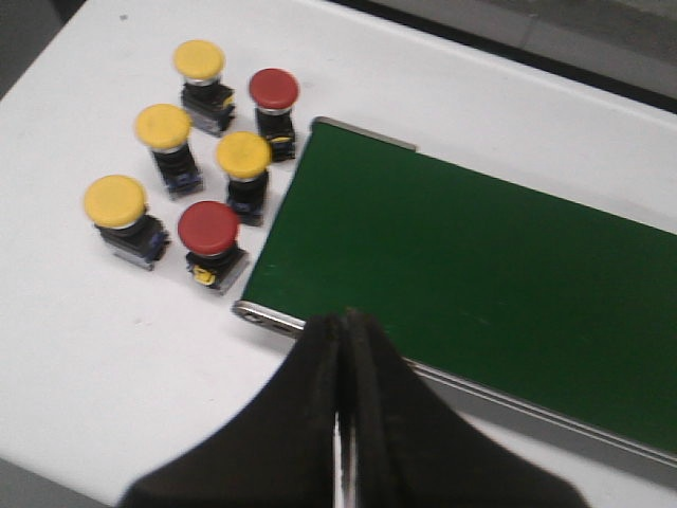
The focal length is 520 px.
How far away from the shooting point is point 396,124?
1.544 ft

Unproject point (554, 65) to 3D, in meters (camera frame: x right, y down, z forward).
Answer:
(0.215, -0.165, 0.522)

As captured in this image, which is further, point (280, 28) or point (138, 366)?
point (280, 28)

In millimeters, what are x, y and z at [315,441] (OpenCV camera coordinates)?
(-3, 28, 70)

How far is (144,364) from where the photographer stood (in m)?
0.357

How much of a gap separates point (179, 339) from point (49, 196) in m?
0.159

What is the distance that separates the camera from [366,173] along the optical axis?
14.34 inches

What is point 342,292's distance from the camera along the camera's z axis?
0.322 meters

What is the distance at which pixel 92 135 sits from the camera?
438 millimetres

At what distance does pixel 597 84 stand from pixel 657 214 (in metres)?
0.150

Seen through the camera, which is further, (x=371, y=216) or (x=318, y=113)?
(x=318, y=113)

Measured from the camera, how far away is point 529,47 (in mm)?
516

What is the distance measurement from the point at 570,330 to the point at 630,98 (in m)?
0.311

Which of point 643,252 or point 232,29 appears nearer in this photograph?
point 643,252

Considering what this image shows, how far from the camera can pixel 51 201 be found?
0.406 metres

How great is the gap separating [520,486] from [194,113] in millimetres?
418

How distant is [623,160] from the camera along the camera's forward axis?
478 mm
